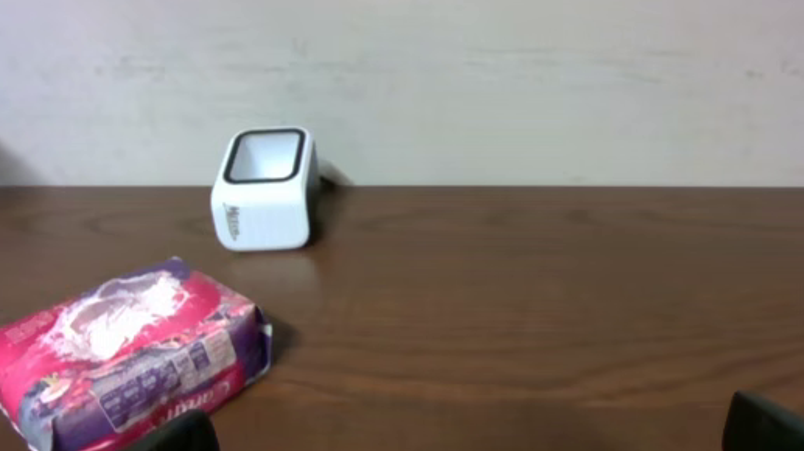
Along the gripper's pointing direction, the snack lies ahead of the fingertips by 16.1 centimetres.
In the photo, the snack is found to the left of the gripper.
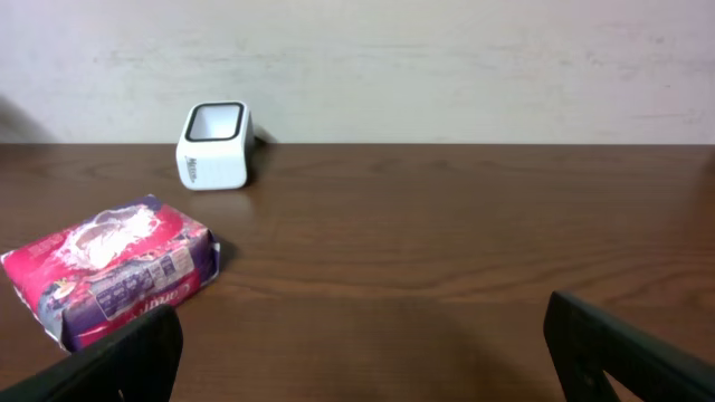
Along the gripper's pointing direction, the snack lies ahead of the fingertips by 16.1 centimetres.
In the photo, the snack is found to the left of the gripper.
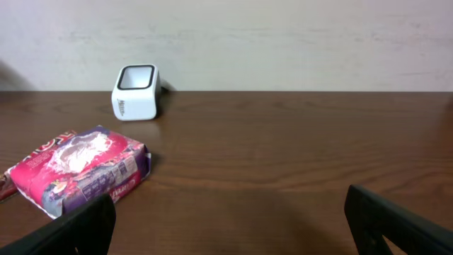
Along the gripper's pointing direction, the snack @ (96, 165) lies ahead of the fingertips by 16.3 centimetres.
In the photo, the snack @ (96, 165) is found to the left of the gripper.
